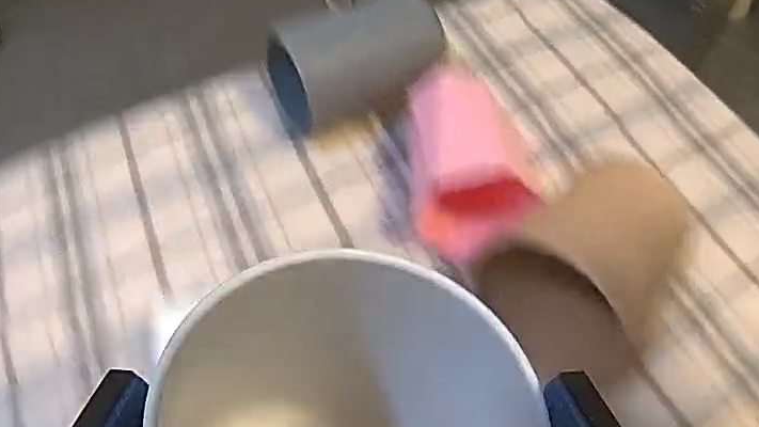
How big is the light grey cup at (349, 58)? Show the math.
True size ≈ 11.5 cm
Opposite edges: (271, 86), (441, 26)
Size in pixels = √((441 - 271)² + (86 - 26)²) = 180 px
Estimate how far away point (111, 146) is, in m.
0.41
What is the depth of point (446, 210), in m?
0.32
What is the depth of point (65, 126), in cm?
71.3
